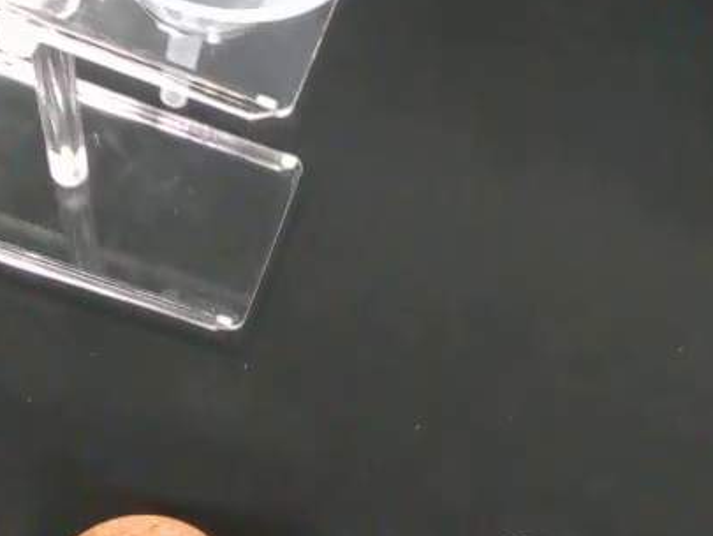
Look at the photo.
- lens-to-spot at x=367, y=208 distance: 531mm
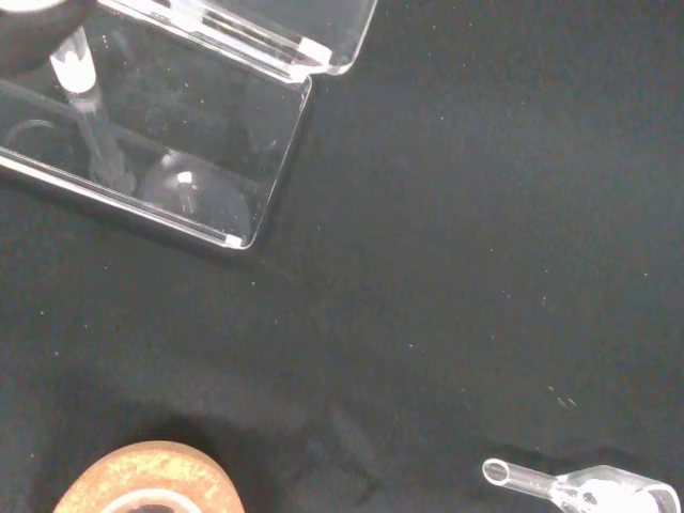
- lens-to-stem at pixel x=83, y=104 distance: 301mm
